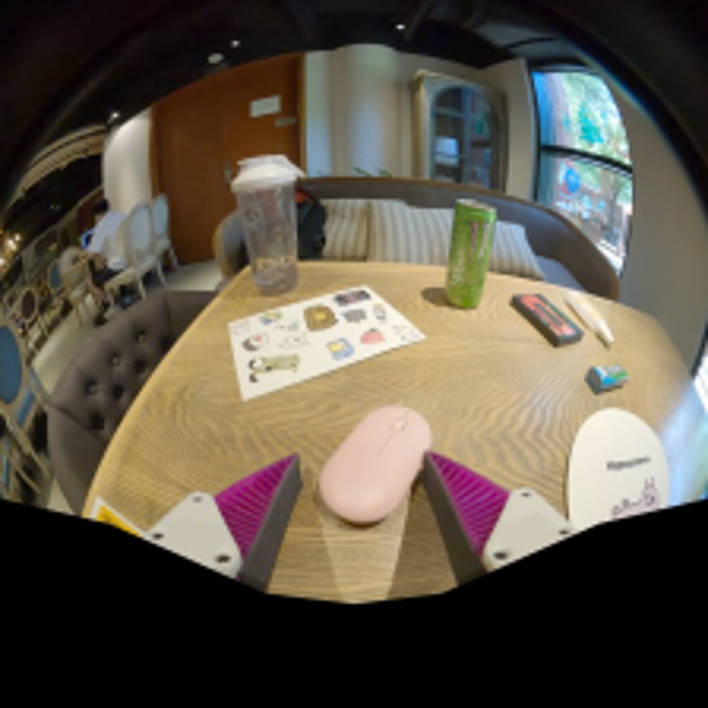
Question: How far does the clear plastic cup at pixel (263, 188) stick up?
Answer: 204 mm

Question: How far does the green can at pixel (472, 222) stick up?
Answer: 145 mm

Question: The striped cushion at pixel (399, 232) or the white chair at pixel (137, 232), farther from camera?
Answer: the white chair

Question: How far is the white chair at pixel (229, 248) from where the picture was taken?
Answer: 1053 mm

